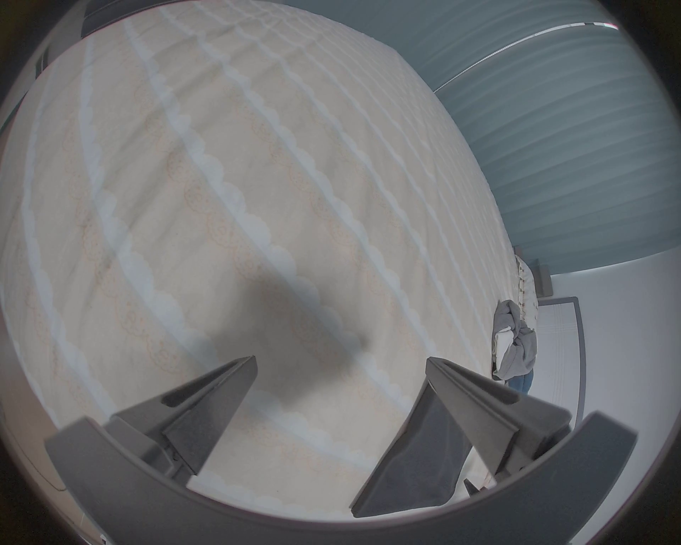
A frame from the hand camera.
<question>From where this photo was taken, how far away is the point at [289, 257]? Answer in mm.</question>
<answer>About 129 mm.</answer>
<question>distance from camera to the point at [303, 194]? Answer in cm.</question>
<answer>I'd estimate 14.3 cm.</answer>
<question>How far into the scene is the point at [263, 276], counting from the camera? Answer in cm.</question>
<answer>That's 11.7 cm.</answer>
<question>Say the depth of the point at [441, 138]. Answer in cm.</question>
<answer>Roughly 41.2 cm.</answer>
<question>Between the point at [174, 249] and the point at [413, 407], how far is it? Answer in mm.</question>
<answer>Looks like 270 mm.</answer>
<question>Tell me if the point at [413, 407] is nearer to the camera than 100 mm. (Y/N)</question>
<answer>N</answer>
